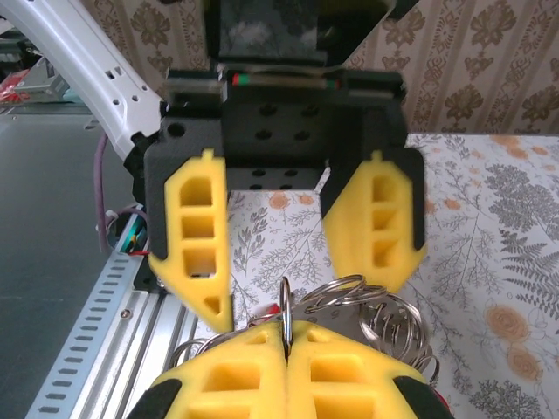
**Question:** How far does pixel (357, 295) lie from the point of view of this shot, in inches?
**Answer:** 4.6 in

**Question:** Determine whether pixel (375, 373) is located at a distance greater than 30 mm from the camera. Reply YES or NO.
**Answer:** YES

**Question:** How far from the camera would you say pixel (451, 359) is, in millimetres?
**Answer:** 323 mm

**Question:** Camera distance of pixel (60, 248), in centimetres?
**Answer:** 43.6 cm

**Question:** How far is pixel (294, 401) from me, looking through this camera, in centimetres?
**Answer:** 5.7 cm

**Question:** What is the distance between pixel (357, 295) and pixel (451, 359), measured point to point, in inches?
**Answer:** 10.7 in

